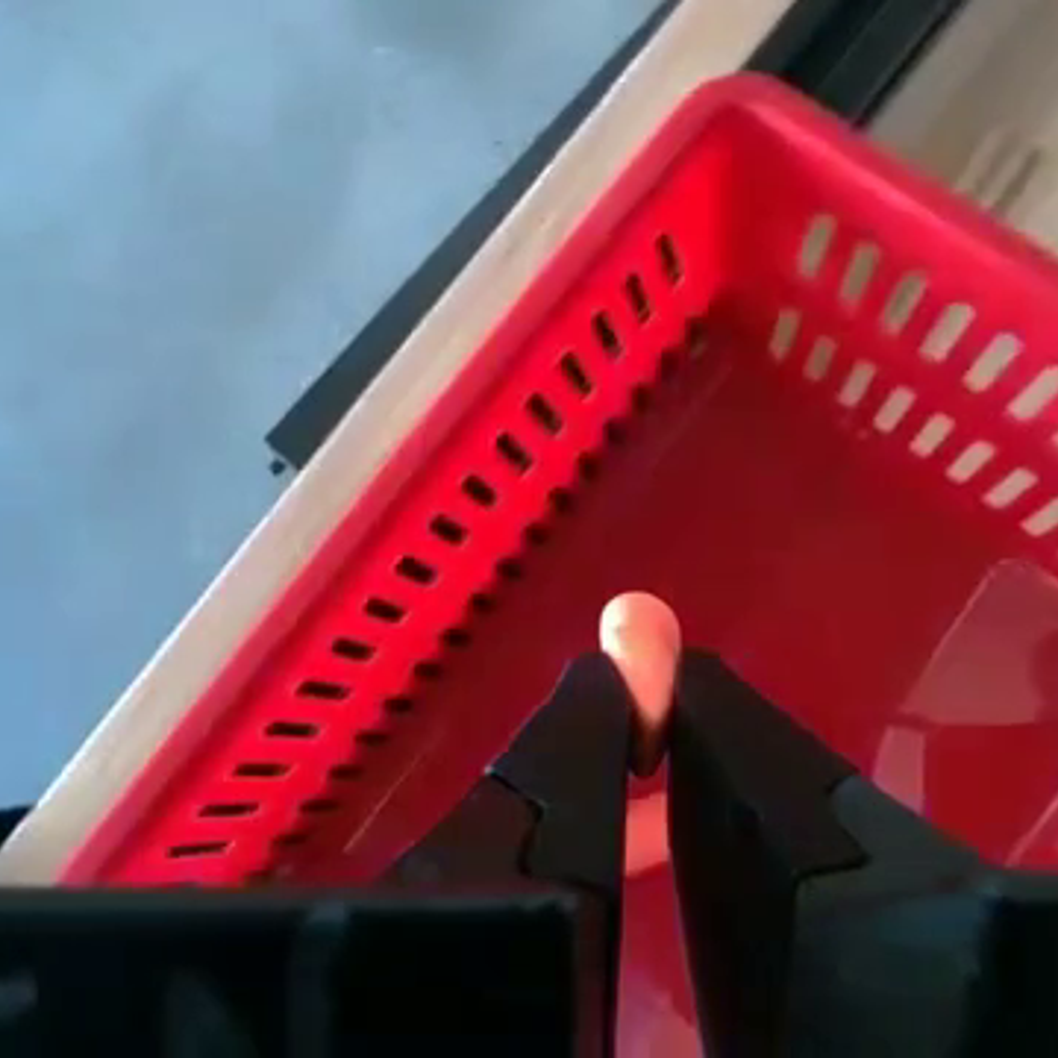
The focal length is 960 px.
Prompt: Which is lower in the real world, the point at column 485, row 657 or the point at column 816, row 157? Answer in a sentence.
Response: It's the point at column 485, row 657.

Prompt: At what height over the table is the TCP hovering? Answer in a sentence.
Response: I'd estimate 5.5 centimeters.

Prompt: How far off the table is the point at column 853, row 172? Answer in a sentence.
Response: Its height is 5.5 centimeters.

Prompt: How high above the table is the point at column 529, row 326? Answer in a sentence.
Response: It's 5.4 centimeters up.

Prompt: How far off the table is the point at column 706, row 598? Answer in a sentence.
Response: Its height is 0.0 centimeters.

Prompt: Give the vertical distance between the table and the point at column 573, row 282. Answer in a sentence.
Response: Its height is 5.4 centimeters.

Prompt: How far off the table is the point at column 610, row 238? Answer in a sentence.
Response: Its height is 5.4 centimeters.

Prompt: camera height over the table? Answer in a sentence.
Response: The camera is at 16.6 centimeters.

